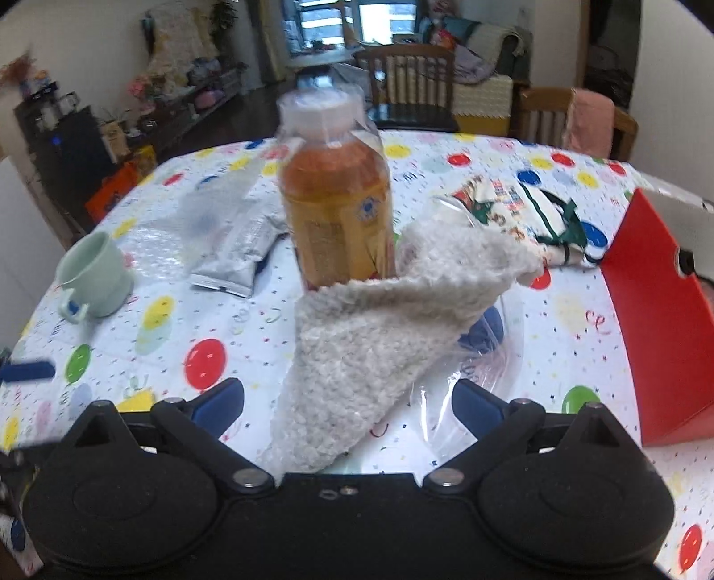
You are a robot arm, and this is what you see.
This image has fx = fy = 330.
(1) Where is the bottle located with respect to the camera? Answer as x, y, z in centimeters, with axes x right, y down, z forward.
Solution: (-0.8, -6.1, 15.6)
